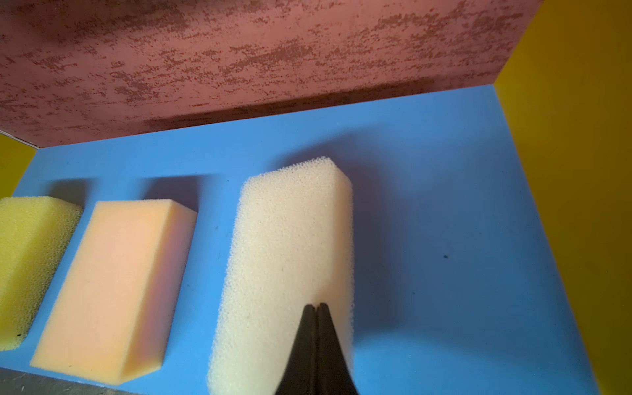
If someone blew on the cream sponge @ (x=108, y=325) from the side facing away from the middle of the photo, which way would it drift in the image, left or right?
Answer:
right
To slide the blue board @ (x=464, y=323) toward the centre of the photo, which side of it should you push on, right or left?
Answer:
right
